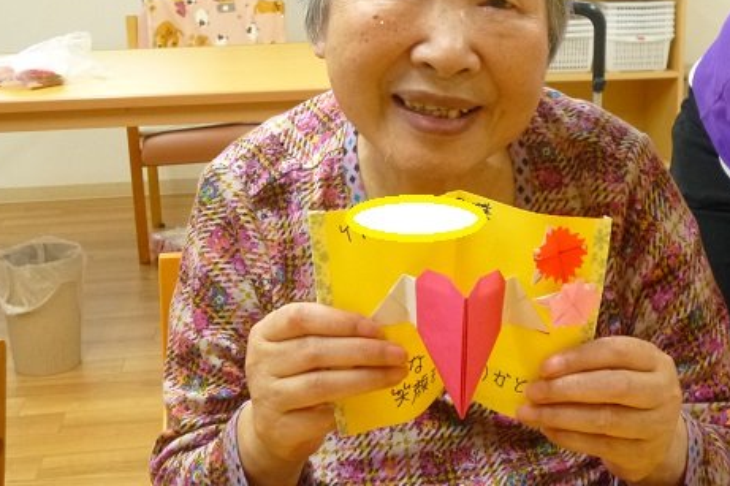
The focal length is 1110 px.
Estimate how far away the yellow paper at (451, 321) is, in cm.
62.0
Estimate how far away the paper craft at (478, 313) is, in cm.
62.0
